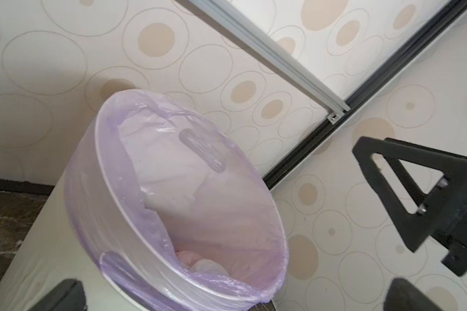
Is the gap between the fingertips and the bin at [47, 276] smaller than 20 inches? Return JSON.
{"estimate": true}
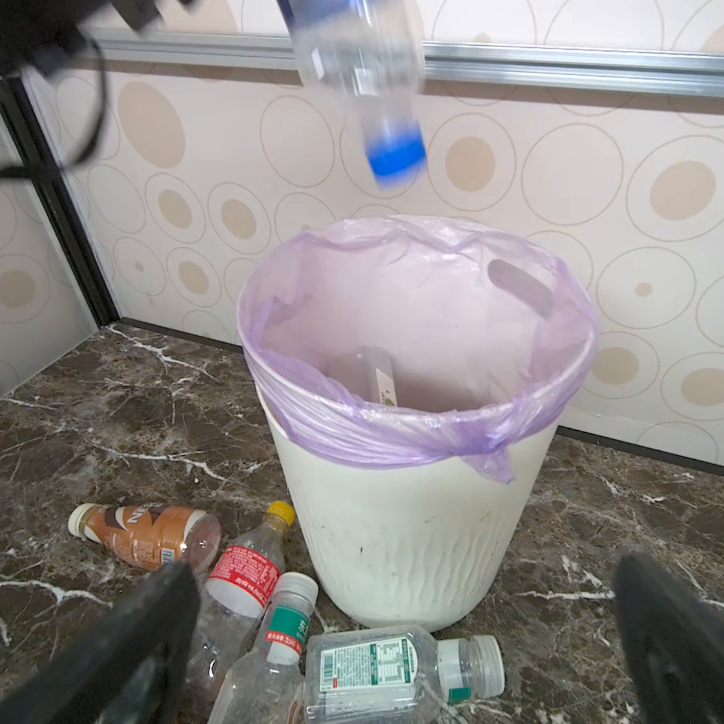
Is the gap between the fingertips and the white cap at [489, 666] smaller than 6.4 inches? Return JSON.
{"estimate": false}
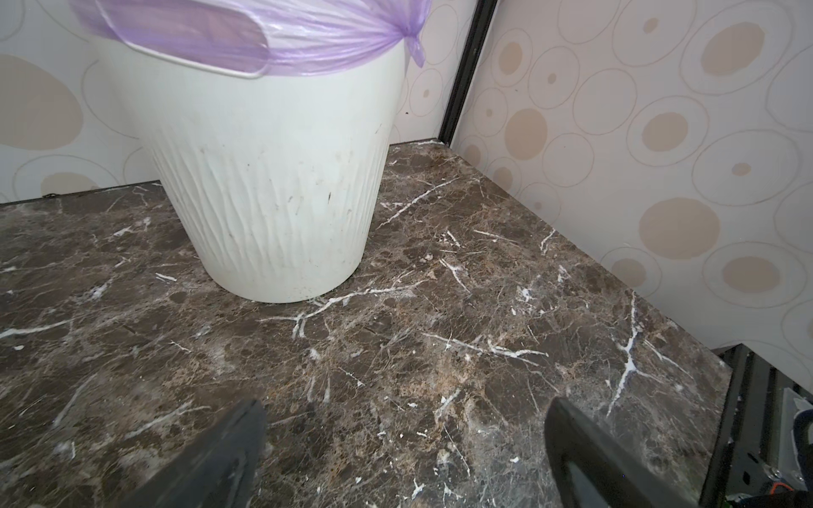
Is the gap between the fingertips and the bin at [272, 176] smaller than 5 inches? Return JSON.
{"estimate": false}
